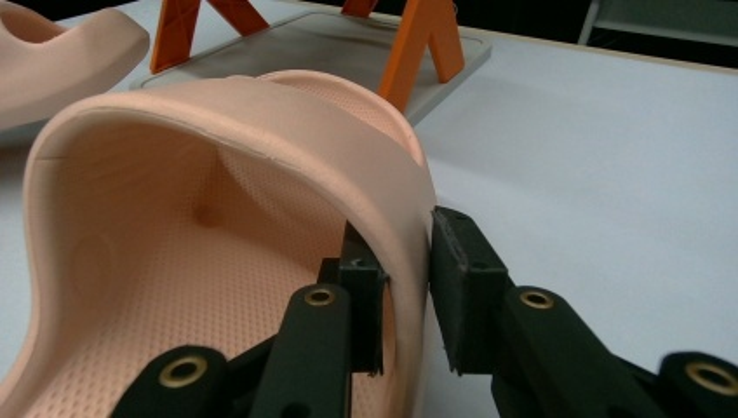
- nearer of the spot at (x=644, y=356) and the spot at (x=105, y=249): the spot at (x=105, y=249)
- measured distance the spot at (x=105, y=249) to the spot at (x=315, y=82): 11 centimetres
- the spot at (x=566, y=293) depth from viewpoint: 17 centimetres
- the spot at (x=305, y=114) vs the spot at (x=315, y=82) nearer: the spot at (x=305, y=114)
